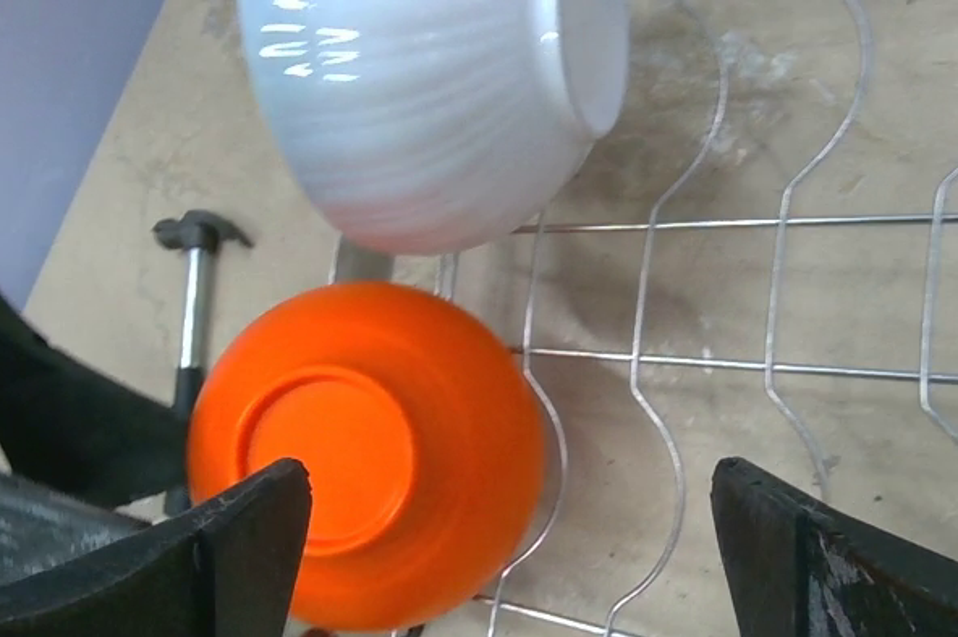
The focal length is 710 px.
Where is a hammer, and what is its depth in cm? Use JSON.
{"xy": [198, 233], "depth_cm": 37.5}
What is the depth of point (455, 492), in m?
0.185
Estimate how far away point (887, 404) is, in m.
0.219
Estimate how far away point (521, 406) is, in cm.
20.3
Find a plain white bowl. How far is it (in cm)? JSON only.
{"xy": [440, 104], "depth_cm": 16.1}
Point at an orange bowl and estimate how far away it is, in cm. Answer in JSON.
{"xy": [369, 387], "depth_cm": 17.7}
